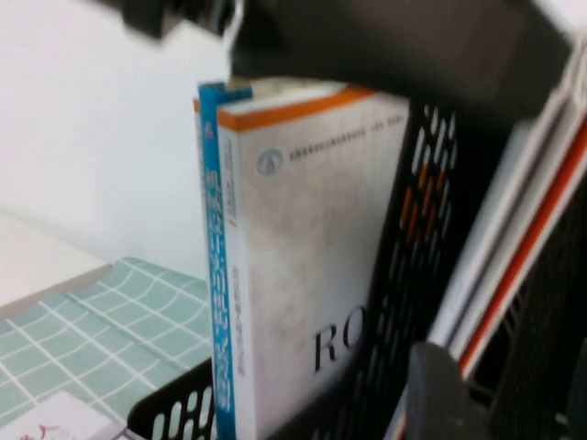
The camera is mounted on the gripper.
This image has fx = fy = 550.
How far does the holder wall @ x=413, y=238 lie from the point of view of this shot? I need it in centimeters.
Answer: about 38.3 centimeters
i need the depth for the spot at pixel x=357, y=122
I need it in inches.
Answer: about 11.3 inches
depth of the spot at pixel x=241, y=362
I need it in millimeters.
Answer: about 292 millimeters
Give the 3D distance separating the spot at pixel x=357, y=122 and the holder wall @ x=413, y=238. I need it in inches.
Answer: about 4.9 inches
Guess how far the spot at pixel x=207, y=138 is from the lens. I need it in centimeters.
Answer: about 25.5 centimeters
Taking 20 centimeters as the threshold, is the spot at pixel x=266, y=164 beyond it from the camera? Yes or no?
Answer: yes
